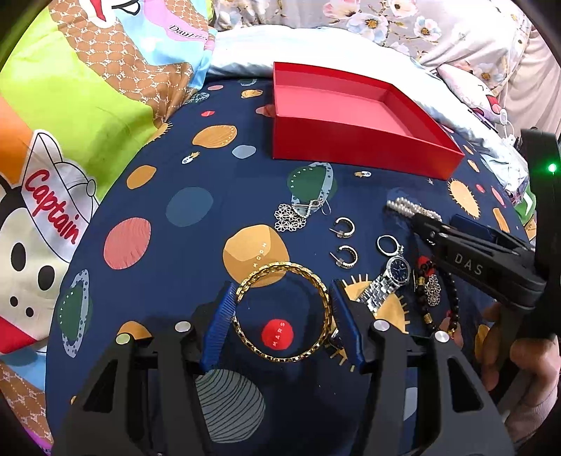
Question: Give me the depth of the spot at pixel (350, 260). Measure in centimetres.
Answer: The distance from the camera to the spot at pixel (350, 260) is 15.2 centimetres.

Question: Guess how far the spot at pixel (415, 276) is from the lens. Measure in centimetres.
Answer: Relative to the camera, the spot at pixel (415, 276) sits at a depth of 14.8 centimetres.

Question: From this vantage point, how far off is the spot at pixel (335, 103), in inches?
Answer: Relative to the camera, the spot at pixel (335, 103) sits at a depth of 12.0 inches.

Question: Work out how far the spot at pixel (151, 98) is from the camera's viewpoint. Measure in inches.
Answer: The depth of the spot at pixel (151, 98) is 8.6 inches.

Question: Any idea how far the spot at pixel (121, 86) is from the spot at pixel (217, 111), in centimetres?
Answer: The 3D distance between the spot at pixel (121, 86) and the spot at pixel (217, 111) comes to 15.1 centimetres.

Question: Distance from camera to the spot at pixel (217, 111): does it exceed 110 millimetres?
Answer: Yes

